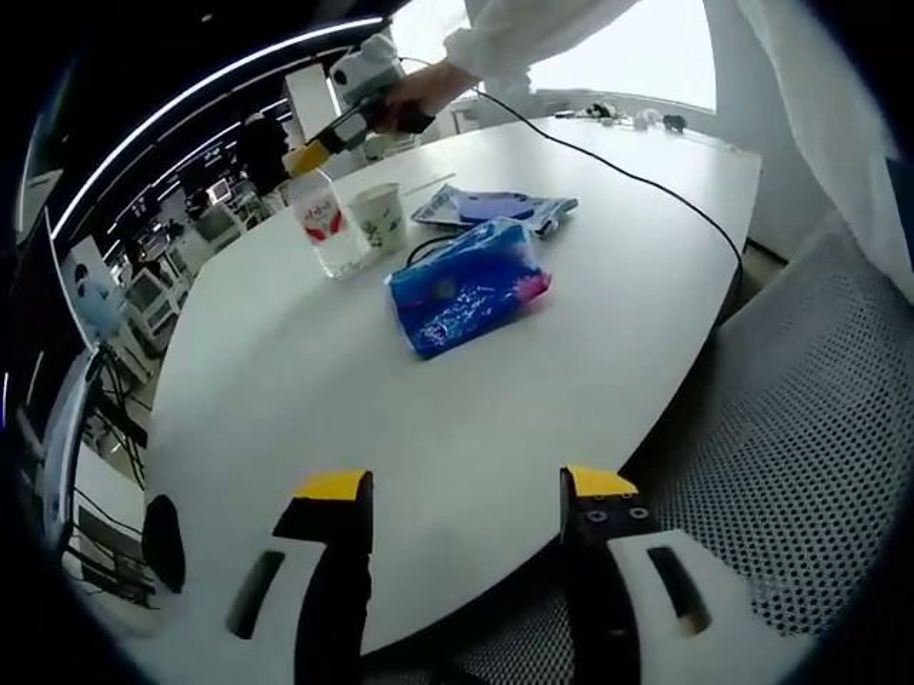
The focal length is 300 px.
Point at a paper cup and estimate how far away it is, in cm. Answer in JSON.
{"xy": [376, 207], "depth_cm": 32.8}
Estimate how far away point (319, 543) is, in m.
0.061
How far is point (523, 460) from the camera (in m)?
0.166
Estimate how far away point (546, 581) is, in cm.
11.3
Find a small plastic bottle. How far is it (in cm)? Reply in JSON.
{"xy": [319, 210], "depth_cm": 28.9}
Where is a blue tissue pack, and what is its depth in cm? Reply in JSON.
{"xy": [461, 291], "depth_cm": 25.6}
